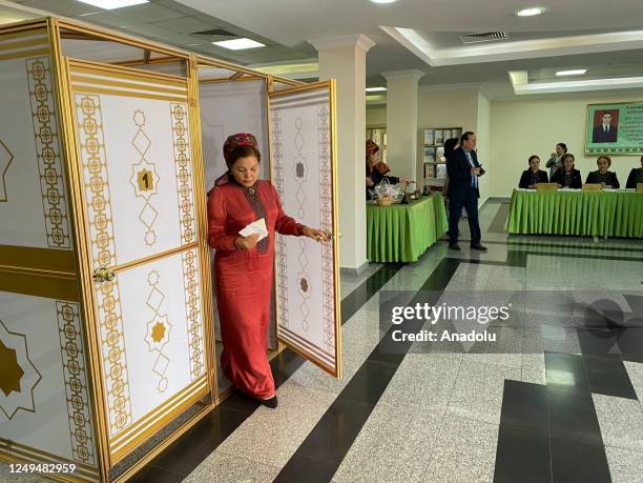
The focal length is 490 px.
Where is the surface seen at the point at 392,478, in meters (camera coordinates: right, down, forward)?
(0.32, 1.06, 2.22)

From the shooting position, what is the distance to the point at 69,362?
2.08 m

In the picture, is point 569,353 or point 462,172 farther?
point 462,172

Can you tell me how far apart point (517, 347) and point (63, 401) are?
2.95 meters

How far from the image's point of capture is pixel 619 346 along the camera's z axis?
11.8 feet

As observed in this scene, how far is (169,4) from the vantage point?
458 centimetres

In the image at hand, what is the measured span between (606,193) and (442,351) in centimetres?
502

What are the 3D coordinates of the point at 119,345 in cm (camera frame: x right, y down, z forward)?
(-89, 46, 217)

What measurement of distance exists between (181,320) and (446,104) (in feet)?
27.1

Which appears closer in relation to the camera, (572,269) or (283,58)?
(572,269)

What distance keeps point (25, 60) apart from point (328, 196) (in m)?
1.61

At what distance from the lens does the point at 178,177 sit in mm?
2463

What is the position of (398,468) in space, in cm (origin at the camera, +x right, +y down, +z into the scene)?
(36, 105, 228)

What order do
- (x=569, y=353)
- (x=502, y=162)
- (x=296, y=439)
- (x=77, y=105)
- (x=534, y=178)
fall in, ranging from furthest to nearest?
1. (x=502, y=162)
2. (x=534, y=178)
3. (x=569, y=353)
4. (x=296, y=439)
5. (x=77, y=105)

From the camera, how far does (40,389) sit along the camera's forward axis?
2199mm

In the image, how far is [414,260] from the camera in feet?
19.6

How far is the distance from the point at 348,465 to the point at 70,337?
136cm

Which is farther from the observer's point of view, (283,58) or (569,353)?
(283,58)

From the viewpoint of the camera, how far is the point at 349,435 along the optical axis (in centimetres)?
256

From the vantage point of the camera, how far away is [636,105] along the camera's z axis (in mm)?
11391

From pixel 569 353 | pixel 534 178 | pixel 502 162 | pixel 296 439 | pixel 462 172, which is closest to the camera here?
pixel 296 439

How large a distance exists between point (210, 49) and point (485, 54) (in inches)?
150

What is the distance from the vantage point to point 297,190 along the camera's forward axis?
126 inches
